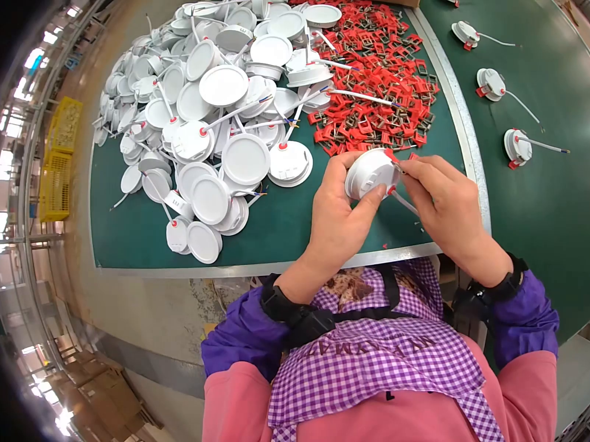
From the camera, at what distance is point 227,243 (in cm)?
36.2

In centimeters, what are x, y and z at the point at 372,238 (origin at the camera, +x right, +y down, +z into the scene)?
(11.3, 2.7, 32.0)

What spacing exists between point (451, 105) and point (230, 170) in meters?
0.38

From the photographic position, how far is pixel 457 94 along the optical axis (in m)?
0.28

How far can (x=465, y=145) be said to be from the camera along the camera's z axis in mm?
279

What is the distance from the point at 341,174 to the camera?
0.22 m

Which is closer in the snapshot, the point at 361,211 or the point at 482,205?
the point at 361,211

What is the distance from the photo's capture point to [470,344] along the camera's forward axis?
0.567 ft

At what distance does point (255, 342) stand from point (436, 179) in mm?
268

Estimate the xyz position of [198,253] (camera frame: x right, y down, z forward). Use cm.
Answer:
(-16.6, 5.5, 35.8)

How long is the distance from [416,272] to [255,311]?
312mm

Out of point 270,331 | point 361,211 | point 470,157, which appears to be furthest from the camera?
point 470,157

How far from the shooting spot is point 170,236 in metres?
0.37

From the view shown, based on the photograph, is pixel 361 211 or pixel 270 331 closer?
pixel 361 211

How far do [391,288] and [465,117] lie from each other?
0.32 meters

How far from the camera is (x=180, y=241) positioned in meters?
0.37

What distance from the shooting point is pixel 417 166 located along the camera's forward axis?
19.2 centimetres

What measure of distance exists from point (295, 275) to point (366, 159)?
14.7cm

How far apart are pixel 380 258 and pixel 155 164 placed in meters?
0.45

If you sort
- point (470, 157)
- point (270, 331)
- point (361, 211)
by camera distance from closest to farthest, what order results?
point (361, 211), point (270, 331), point (470, 157)

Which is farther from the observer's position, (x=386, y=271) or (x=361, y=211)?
(x=386, y=271)

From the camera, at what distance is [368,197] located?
233mm

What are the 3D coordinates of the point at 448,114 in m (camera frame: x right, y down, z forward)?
(0.252, -0.181, 0.284)
